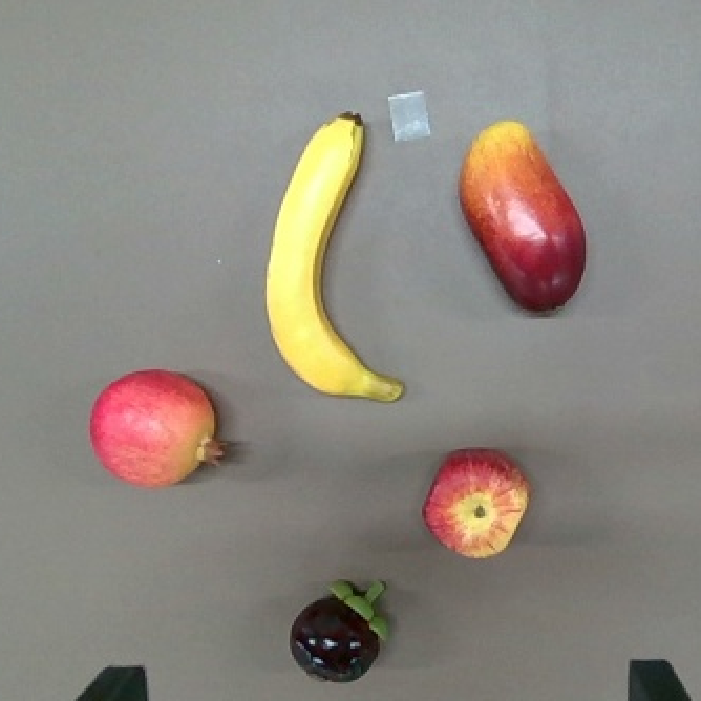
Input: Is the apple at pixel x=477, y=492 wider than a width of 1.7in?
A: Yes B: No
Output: A
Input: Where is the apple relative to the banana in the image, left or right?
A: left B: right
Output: B
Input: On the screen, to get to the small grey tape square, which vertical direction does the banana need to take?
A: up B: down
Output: A
